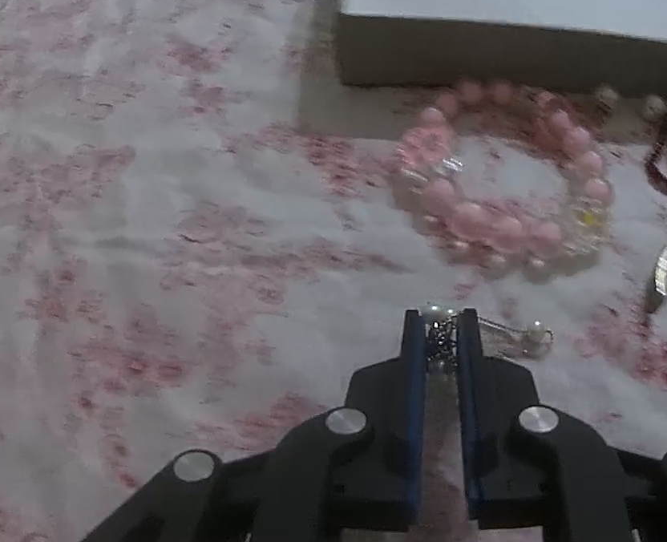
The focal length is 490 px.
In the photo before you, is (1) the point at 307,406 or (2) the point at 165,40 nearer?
(1) the point at 307,406

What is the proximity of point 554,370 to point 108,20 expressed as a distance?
1.009 feet

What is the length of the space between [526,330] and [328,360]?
0.186 ft

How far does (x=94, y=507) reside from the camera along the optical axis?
0.11 metres

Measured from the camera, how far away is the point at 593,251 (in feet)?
0.48

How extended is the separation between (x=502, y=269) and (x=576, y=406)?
1.92 inches

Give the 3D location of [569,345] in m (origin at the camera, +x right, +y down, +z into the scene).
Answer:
(0.066, 0.023, 0.129)

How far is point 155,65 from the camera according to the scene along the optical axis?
0.730 feet

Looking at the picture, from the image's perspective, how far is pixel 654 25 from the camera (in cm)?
22.8

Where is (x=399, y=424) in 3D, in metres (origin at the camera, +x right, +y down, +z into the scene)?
(0.010, 0.025, 0.078)

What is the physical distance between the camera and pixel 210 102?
20.1 cm

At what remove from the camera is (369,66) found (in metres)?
0.19

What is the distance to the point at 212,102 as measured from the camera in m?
0.20

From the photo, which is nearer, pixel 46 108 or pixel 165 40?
pixel 46 108

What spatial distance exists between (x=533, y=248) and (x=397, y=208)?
0.152 ft

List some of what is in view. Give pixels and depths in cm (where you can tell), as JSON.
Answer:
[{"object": "grey tray", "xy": [588, 66], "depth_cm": 17.7}, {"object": "pink bead bracelet", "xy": [507, 184]}]

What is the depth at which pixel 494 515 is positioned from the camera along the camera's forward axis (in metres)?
0.06
